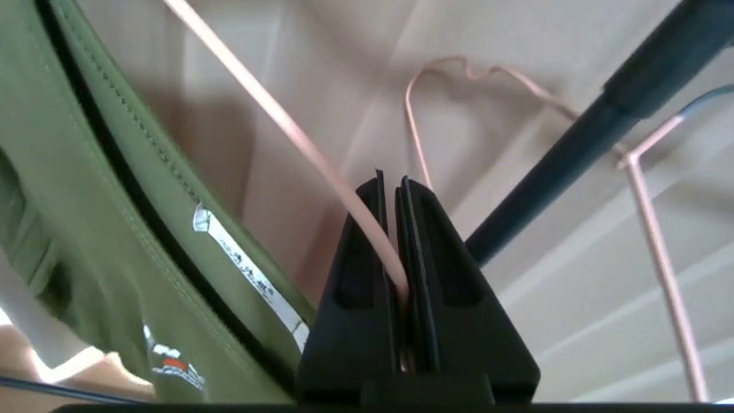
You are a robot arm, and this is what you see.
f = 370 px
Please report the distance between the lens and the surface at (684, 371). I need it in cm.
68.5 cm
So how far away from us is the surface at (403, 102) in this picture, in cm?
35.6 cm
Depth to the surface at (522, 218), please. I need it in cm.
19.4 cm
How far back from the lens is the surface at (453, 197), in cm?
43.5 cm
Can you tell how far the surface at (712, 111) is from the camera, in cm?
34.4 cm
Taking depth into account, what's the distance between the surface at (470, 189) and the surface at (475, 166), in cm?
3.2 cm
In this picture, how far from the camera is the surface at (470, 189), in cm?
42.6 cm
